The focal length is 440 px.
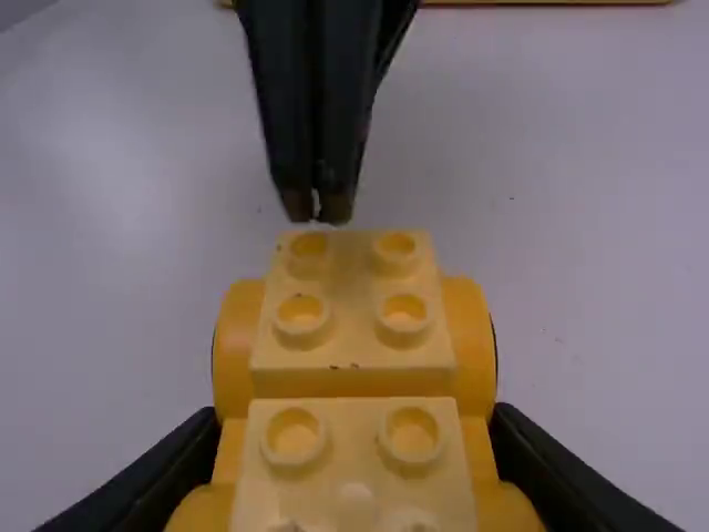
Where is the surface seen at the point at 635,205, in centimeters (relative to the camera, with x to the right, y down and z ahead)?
(10.5, -2.5, 16.2)

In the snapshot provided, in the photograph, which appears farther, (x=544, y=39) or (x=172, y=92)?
(x=544, y=39)

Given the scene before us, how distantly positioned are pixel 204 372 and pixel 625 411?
10.8cm

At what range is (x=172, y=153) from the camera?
19.6cm

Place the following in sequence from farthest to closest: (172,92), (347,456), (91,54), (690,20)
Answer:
(690,20) > (91,54) > (172,92) > (347,456)

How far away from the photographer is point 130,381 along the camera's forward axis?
0.379 feet

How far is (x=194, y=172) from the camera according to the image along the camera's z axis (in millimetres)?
185

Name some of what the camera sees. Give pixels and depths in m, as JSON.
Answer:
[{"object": "vehicle", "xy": [355, 360], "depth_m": 0.072}]

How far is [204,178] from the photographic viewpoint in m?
0.181

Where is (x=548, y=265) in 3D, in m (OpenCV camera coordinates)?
(0.063, -0.002, 0.142)

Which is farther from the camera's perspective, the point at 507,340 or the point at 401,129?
the point at 401,129

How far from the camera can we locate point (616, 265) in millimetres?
141

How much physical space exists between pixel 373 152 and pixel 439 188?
3.8 centimetres

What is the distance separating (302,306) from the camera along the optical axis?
0.079 metres

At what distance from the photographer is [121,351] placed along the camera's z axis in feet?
0.401

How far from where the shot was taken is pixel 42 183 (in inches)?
7.16

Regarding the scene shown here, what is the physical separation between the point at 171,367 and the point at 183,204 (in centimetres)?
7.5

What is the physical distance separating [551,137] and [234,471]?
0.192 meters
